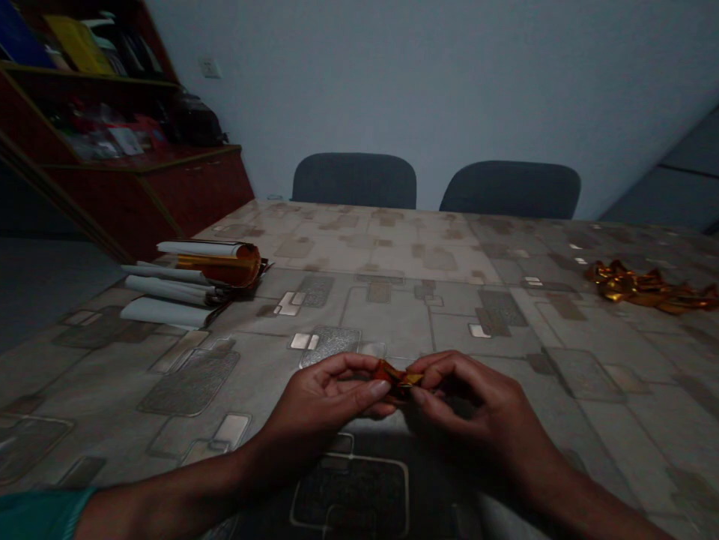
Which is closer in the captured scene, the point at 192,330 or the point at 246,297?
the point at 192,330

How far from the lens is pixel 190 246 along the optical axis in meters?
0.380

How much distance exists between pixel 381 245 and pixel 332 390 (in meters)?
0.377

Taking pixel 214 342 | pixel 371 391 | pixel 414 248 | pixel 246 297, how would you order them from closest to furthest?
pixel 371 391 < pixel 214 342 < pixel 246 297 < pixel 414 248

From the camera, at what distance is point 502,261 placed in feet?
1.571

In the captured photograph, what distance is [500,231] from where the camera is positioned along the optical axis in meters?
0.604

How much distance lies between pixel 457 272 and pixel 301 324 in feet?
1.004

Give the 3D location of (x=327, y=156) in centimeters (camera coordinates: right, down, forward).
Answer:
(-10.1, -47.2, 73.4)

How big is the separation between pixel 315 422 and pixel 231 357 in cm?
16.4

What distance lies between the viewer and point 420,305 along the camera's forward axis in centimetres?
36.8

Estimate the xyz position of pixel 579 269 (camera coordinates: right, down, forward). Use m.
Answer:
(0.447, -0.001, 0.464)

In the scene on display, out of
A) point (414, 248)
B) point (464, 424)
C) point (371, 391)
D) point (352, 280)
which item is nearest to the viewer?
point (464, 424)

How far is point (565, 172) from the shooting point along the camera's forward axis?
677 mm

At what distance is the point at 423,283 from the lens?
1.360 feet

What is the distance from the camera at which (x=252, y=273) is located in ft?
1.296

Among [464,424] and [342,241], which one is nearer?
[464,424]

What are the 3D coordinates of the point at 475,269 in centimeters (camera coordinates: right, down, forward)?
(22.9, -0.3, 45.6)

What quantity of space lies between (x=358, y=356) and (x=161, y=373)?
0.748 ft

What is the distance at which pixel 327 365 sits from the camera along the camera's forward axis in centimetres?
21.6

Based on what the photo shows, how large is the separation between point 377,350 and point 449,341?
98 millimetres

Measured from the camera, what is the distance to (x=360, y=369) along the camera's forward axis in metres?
0.226

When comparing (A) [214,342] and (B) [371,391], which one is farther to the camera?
(A) [214,342]

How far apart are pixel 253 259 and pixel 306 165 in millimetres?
551
